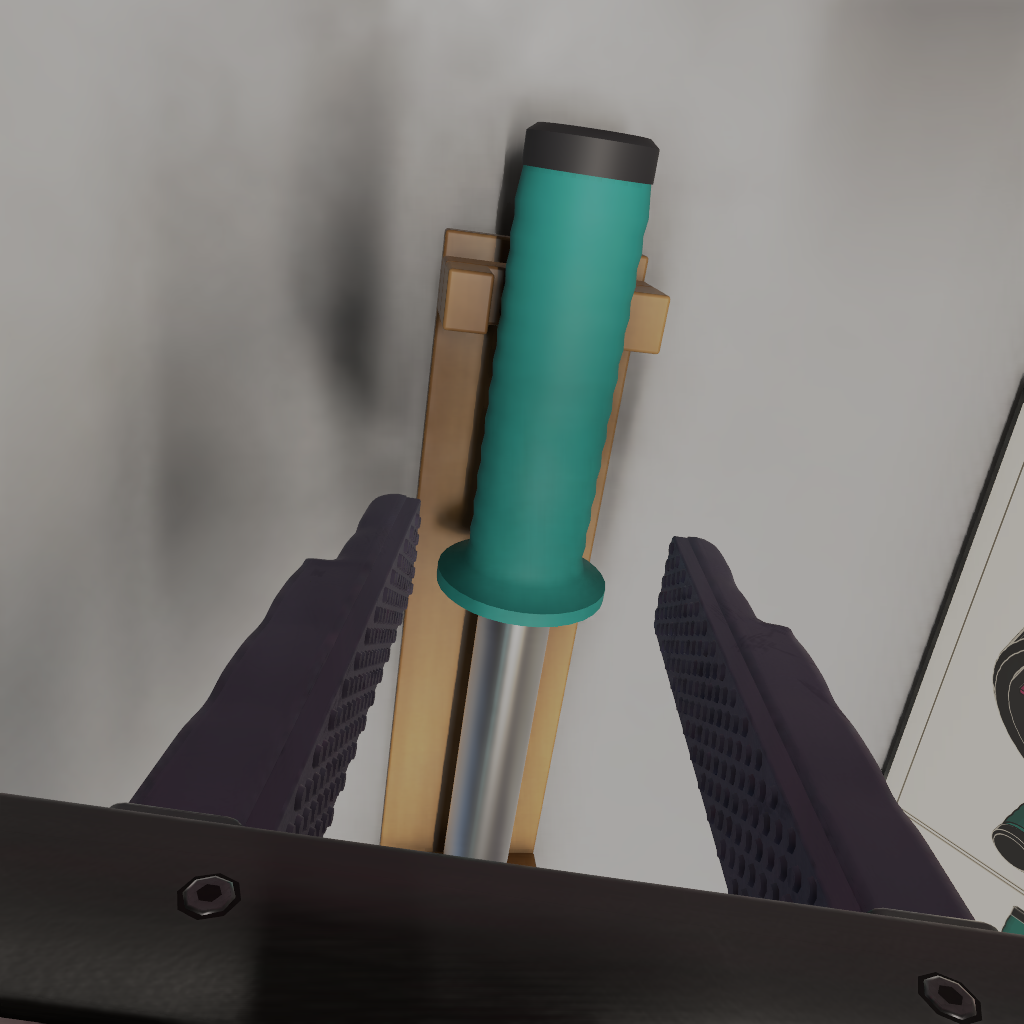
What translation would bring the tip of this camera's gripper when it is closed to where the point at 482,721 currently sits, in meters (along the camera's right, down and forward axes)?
(-0.016, 0.052, 0.059)

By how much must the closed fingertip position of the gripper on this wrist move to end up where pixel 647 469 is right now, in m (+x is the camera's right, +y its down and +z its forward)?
(0.038, -0.026, 0.081)

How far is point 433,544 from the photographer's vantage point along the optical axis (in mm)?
283

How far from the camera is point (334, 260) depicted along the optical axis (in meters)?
0.250

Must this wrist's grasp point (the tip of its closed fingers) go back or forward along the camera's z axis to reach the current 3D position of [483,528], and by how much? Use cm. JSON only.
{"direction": "forward", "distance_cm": 3.5}

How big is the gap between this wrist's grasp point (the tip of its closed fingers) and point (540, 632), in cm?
5.5

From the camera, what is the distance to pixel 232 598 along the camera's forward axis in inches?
11.34

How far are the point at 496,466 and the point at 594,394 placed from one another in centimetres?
3.3

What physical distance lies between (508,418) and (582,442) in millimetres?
20

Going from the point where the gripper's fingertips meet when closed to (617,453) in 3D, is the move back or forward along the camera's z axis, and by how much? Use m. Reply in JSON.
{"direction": "forward", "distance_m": 0.077}

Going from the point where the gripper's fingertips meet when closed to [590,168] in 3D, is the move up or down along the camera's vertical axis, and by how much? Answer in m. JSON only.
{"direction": "up", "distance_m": 0.091}

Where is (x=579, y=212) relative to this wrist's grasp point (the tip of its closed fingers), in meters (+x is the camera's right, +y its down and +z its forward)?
(0.009, -0.082, -0.004)

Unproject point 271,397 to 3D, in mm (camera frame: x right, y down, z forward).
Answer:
(-73, -35, 263)

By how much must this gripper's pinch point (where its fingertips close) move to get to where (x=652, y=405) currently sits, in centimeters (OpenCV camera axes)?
(3.9, -4.6, 7.2)

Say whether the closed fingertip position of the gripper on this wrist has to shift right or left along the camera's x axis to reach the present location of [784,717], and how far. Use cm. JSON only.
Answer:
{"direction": "right", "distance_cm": 3.3}

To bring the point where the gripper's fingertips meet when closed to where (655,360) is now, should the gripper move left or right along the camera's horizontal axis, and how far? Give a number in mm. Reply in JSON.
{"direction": "right", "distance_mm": 39}

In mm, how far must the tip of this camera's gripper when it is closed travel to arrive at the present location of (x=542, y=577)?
34

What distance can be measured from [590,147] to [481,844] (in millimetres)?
211

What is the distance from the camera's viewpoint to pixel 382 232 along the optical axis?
0.249 m

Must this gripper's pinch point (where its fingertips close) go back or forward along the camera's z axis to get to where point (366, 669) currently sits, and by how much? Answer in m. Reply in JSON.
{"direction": "back", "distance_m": 0.060}
